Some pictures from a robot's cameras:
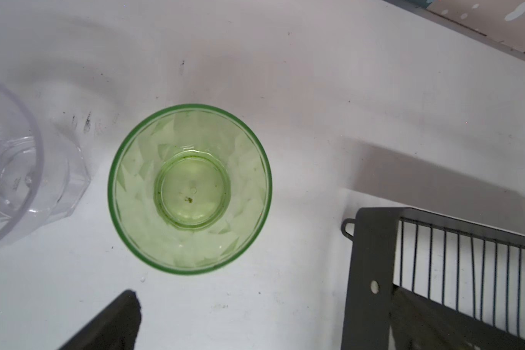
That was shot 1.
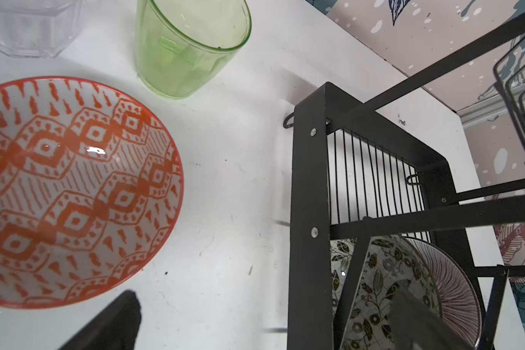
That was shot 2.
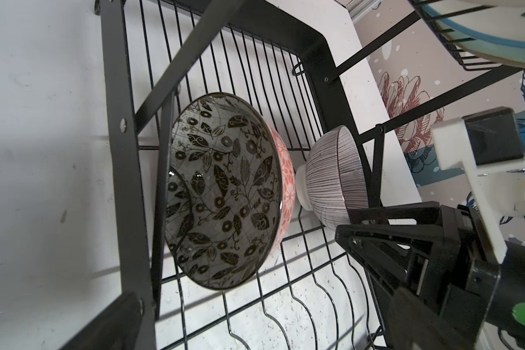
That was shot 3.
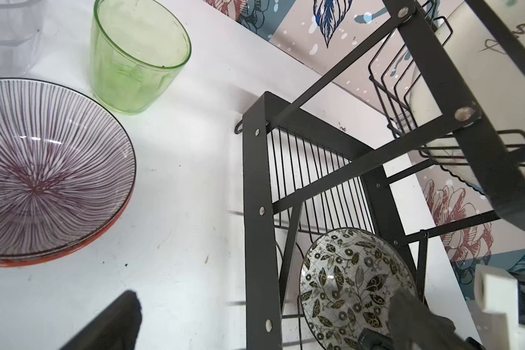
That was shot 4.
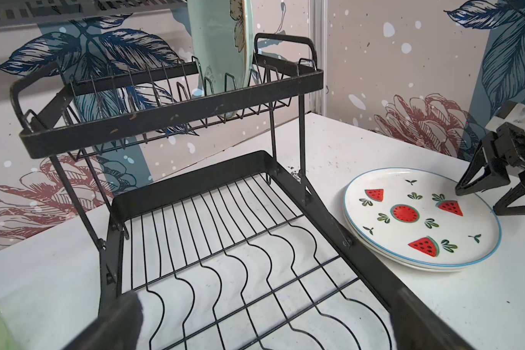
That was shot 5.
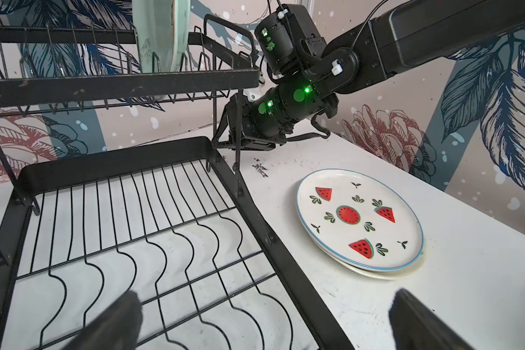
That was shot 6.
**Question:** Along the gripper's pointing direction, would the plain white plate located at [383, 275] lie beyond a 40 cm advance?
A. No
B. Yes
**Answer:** A

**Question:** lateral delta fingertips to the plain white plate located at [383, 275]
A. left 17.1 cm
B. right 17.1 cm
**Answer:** B

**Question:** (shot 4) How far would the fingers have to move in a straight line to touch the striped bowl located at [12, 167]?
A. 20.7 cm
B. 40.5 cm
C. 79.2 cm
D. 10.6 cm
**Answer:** A

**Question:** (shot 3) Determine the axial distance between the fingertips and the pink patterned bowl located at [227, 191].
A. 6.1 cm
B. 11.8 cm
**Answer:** B

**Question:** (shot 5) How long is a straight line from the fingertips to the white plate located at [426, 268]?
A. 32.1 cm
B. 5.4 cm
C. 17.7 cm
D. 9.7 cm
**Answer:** A

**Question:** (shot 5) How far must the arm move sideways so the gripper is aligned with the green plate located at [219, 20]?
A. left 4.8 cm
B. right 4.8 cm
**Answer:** A

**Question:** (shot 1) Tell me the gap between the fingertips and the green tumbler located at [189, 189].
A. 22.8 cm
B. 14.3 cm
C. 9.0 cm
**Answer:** B

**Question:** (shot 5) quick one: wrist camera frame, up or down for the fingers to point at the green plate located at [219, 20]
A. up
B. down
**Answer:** A

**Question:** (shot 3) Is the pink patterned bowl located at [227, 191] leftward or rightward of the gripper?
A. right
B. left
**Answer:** B

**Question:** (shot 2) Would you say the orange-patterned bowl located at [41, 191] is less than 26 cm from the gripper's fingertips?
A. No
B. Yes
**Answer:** B

